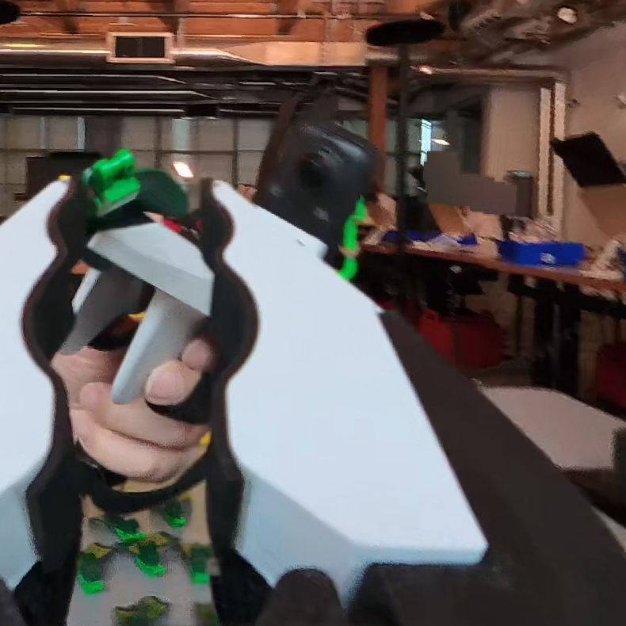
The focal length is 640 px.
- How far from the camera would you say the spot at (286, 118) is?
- 0.302 m.
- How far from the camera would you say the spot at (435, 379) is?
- 0.091 m.
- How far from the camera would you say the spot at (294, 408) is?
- 0.082 m.
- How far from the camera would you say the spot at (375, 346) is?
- 0.094 m.
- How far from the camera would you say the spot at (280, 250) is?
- 0.110 m.
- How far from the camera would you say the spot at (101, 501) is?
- 0.288 m.
